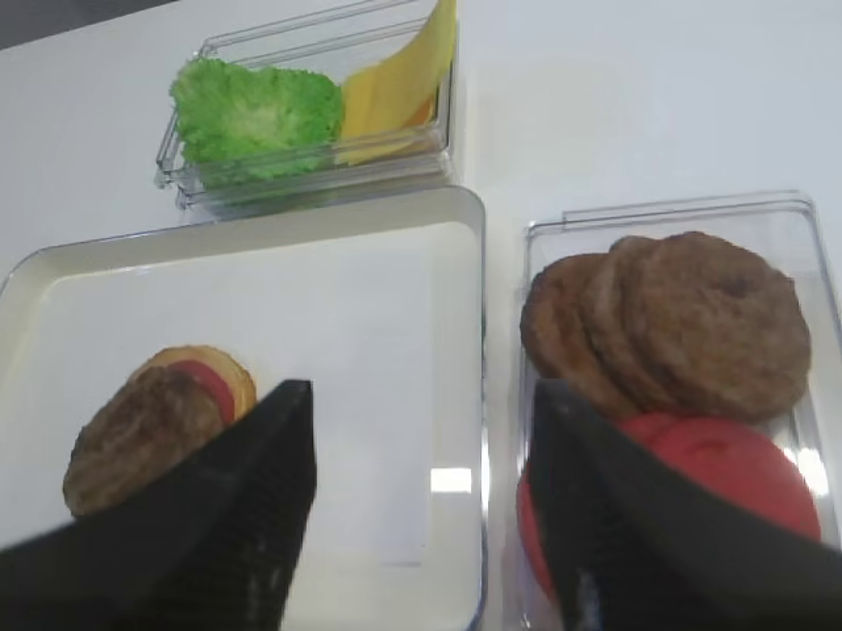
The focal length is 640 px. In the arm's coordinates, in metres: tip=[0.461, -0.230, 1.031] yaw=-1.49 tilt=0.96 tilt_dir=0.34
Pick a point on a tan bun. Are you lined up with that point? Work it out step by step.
Tan bun: pixel (220, 362)
Going straight down, the gripper lands at: (575, 573)
Gap right in the image ≈ -0.192 m
Gap up in the image ≈ 0.122 m
Image right, in the arm's axes = (cos(yaw), sin(yaw)) = (cos(-1.49), sin(-1.49)) = (0.081, -0.997)
Image up, in the arm's axes = (-sin(yaw), cos(yaw)) = (0.997, 0.081)
Move = gap right × image right + gap up × image up = -0.192 × (0.081, -0.997) + 0.122 × (0.997, 0.081) = (0.106, 0.201) m
New position = tip + move = (0.461, -0.230) + (0.106, 0.201) = (0.567, -0.029) m
Distance to move = √(0.106² + 0.201²) = 0.227 m
Lined up (within 0.02 m)? 0.227 ≥ 0.02, so no
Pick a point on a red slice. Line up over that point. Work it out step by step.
Red slice: pixel (717, 452)
Going straight down, the gripper lands at: (575, 573)
Gap right in the image ≈ 0.068 m
Gap up in the image ≈ 0.042 m
Image right, in the arm's axes = (cos(yaw), sin(yaw)) = (cos(-1.49), sin(-1.49)) = (0.081, -0.997)
Image up, in the arm's axes = (-sin(yaw), cos(yaw)) = (0.997, 0.081)
Move = gap right × image right + gap up × image up = 0.068 × (0.081, -0.997) + 0.042 × (0.997, 0.081) = (0.047, -0.064) m
New position = tip + move = (0.461, -0.230) + (0.047, -0.064) = (0.508, -0.294) m
Distance to move = √(0.047² + (-0.064)²) = 0.079 m
Already lined up (within 0.02 m)? 0.079 ≥ 0.02, so no
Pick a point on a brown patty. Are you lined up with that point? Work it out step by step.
Brown patty: pixel (715, 321)
Going straight down, the gripper lands at: (575, 573)
Gap right in the image ≈ 0.078 m
Gap up in the image ≈ 0.096 m
Image right, in the arm's axes = (cos(yaw), sin(yaw)) = (cos(-1.49), sin(-1.49)) = (0.081, -0.997)
Image up, in the arm's axes = (-sin(yaw), cos(yaw)) = (0.997, 0.081)
Move = gap right × image right + gap up × image up = 0.078 × (0.081, -0.997) + 0.096 × (0.997, 0.081) = (0.102, -0.070) m
New position = tip + move = (0.461, -0.230) + (0.102, -0.070) = (0.563, -0.300) m
Distance to move = √(0.102² + (-0.070)²) = 0.124 m
Lined up (within 0.02 m)? 0.124 ≥ 0.02, so no
